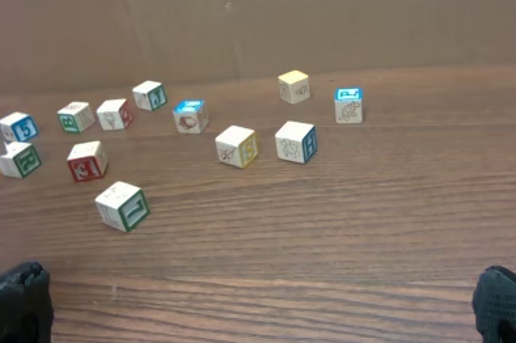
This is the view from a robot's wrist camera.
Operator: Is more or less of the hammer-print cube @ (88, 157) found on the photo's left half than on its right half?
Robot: More.
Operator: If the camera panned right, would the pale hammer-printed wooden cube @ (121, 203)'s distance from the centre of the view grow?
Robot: Yes.
